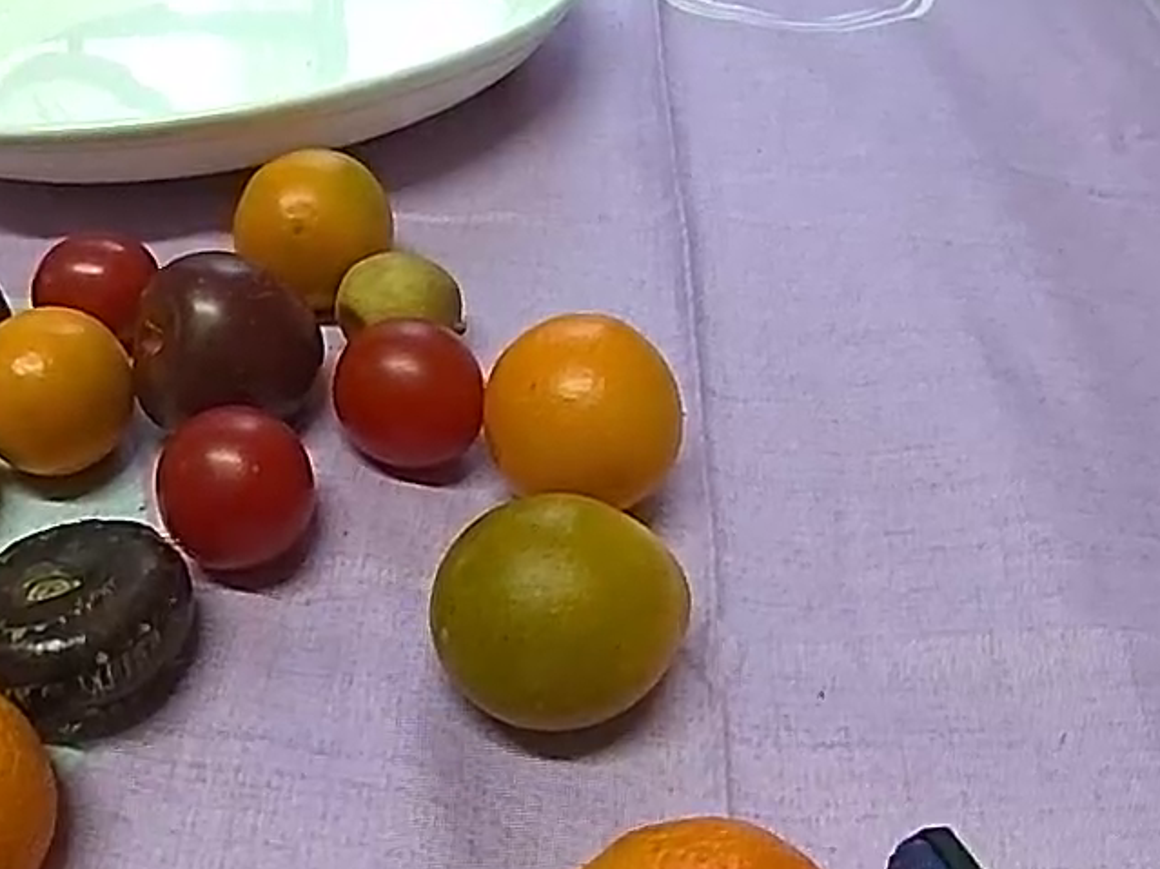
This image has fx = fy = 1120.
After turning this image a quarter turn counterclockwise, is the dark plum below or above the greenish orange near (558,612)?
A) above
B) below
B) below
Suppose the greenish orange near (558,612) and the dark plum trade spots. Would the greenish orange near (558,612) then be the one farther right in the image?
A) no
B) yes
A) no
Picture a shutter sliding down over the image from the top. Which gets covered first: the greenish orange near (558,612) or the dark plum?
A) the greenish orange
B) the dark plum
B) the dark plum
